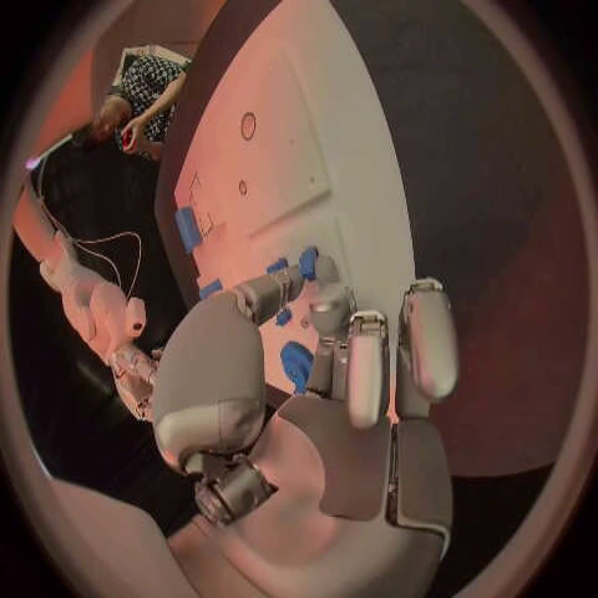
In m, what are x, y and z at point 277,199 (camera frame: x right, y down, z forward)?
(-0.021, -0.070, 0.139)

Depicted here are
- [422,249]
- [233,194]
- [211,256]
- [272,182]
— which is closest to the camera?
[422,249]

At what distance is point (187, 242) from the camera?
252mm

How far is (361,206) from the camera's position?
0.107 m

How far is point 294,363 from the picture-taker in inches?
7.86

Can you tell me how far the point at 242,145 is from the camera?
0.137 meters

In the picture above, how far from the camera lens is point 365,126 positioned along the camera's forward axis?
0.085 meters

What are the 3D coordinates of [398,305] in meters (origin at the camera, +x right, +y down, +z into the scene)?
(0.073, 0.003, 0.115)

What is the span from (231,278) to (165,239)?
0.475 meters

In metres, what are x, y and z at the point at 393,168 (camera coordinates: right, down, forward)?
(0.059, -0.067, 0.087)

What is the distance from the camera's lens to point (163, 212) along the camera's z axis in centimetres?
39.9

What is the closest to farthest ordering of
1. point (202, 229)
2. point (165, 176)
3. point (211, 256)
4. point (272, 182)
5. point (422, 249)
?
point (422, 249), point (272, 182), point (202, 229), point (211, 256), point (165, 176)

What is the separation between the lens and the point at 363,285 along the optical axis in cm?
12.7

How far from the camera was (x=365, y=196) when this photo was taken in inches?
4.07

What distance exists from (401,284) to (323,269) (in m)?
0.059

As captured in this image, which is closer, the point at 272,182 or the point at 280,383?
the point at 272,182

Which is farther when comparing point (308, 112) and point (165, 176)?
point (165, 176)

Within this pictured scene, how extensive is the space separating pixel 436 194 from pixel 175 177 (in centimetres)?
44.2

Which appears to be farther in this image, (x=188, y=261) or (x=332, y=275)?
(x=188, y=261)

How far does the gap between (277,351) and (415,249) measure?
0.201 m

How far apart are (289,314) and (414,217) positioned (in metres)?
0.141

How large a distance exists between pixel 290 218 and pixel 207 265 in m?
0.211

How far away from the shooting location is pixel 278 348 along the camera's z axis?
0.772ft
